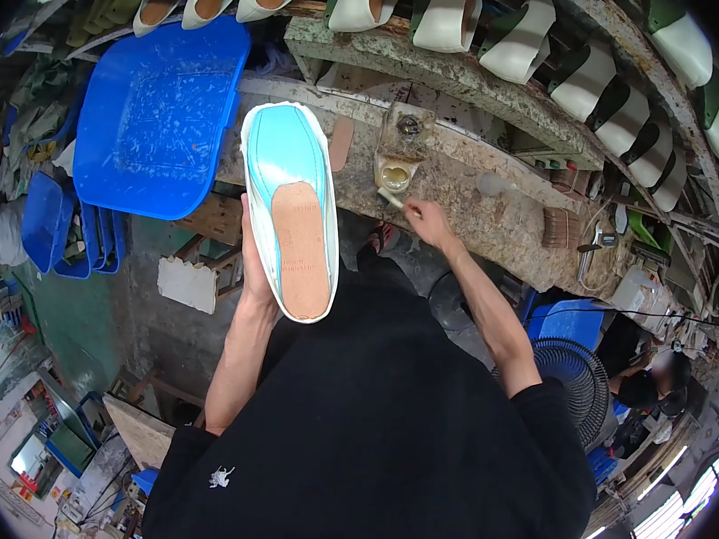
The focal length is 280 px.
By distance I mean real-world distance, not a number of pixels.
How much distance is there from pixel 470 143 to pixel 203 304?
116.5cm

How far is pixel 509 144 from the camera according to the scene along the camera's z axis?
0.634m

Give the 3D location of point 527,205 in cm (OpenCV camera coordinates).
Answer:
(49.8, -18.8, 69.5)

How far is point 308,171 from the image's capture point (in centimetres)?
26.4

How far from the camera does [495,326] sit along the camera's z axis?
42.8 centimetres

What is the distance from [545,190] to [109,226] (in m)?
2.165

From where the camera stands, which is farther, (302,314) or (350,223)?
(350,223)

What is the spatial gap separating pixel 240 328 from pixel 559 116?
647mm

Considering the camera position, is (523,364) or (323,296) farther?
(523,364)

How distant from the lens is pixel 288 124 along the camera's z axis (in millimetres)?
265

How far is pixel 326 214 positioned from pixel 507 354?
0.345 meters

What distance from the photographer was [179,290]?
1032 mm

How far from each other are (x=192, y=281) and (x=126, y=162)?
576 millimetres

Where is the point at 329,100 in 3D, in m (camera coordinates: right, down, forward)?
(-0.072, -0.428, 0.603)

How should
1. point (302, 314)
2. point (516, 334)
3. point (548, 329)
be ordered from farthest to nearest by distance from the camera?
point (548, 329) > point (516, 334) > point (302, 314)

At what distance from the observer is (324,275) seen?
0.944 feet

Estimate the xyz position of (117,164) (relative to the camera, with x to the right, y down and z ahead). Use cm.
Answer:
(-78.9, -34.8, 59.6)

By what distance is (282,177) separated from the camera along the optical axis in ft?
0.845

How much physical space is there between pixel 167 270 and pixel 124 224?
804 mm

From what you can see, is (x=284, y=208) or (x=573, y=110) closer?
(x=284, y=208)

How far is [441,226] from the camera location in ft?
1.806

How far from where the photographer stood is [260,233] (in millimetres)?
267

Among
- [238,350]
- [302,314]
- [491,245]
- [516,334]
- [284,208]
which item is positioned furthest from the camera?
[491,245]
